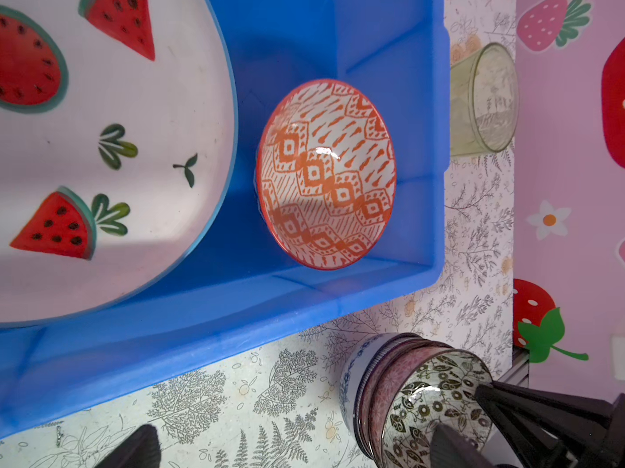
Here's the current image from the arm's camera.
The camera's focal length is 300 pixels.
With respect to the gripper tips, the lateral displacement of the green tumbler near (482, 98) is 15.8 centimetres to the right.
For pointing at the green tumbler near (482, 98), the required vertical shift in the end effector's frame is up.
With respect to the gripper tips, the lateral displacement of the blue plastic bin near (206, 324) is 4.5 centimetres to the left.
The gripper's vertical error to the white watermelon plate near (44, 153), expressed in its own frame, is 7.1 centimetres up.
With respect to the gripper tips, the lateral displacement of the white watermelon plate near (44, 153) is 12.2 centimetres to the left.
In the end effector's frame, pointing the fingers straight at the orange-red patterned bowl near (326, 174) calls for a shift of 2.8 centimetres to the right and 4.3 centimetres up.
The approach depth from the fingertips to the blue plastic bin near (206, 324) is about 6.5 centimetres.
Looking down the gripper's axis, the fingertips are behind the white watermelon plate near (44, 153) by 9.5 centimetres.
